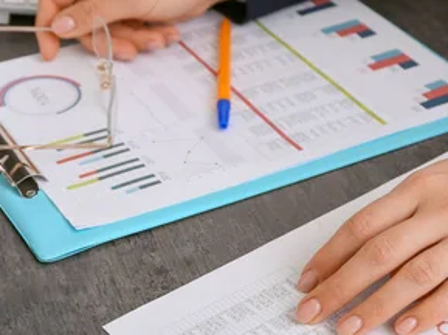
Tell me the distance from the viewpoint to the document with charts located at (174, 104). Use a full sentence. The document with charts located at (174, 104) appears at a camera distance of 89.5 centimetres.
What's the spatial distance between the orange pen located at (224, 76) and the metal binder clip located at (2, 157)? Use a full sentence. A straight line from the orange pen located at (224, 76) to the metal binder clip located at (2, 157) would be 15.1 centimetres long.
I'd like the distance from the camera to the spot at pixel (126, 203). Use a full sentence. Relative to the camera, the spot at pixel (126, 203) sits at a depth of 81.7 centimetres.
